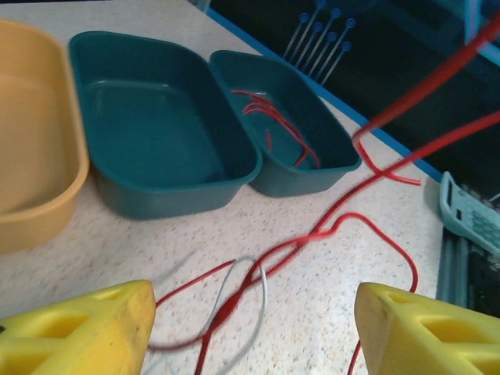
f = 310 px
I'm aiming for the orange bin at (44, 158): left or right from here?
left
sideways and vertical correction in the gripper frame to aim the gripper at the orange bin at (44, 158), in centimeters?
20.3 to the left, then 3.4 down
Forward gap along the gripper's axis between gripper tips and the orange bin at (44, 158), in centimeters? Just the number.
20.0
